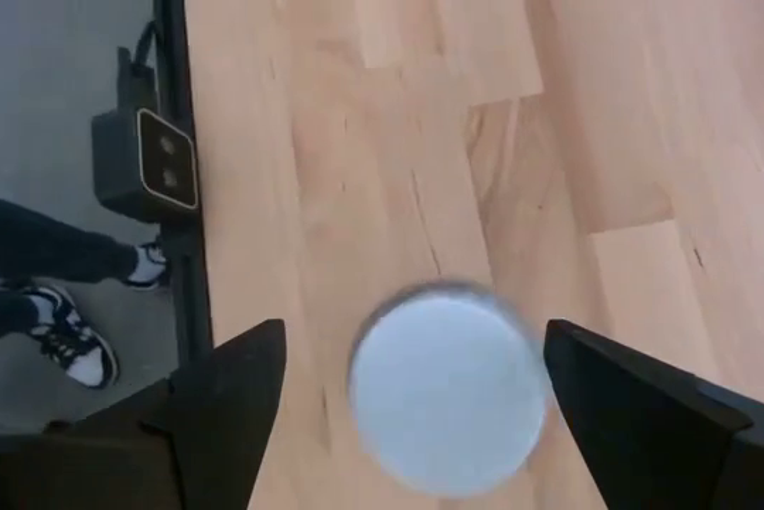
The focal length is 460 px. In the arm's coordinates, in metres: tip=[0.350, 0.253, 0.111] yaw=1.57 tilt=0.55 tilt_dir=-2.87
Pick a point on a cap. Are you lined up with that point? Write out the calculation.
Cap: pixel (515, 411)
Where the gripper would land: (422, 336)
Offset right in the picture ≈ 0.022 m
Offset up in the picture ≈ -0.018 m
Picture right, in the arm's axes = (cos(yaw), sin(yaw)) = (cos(1.57), sin(1.57)) = (0.001, 1.000)
Picture up, in the arm's axes = (-sin(yaw), cos(yaw)) = (-1.000, 0.001)
Move = offset right × picture right + offset up × picture up = 0.022 × (0.001, 1.000) + (-0.018) × (-1.000, 0.001) = (0.018, 0.022) m
Target = tip + move = (0.350, 0.253) + (0.018, 0.022) = (0.368, 0.275) m
Distance to move = √(0.018² + 0.022²) = 0.028 m
Lined up (within 0.02 m)? 0.028 ≥ 0.02, so no
